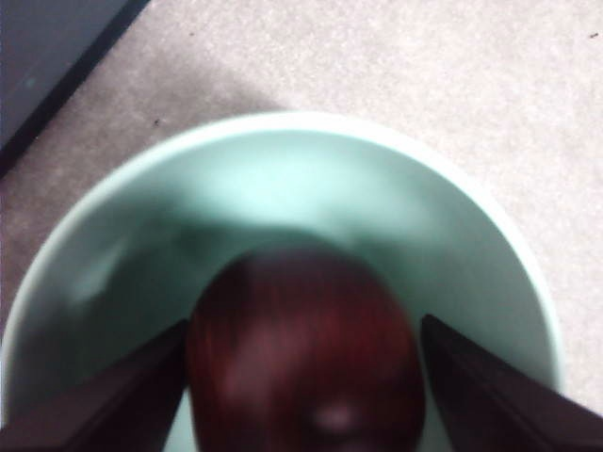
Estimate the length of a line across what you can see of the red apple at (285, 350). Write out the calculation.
True size: about 5.1 cm
Edge pixels: (187, 350), (415, 350)
Size in the image = 415 - 187 = 228 px
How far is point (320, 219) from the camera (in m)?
0.153
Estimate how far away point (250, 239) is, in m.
0.153
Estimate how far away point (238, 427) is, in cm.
8.0
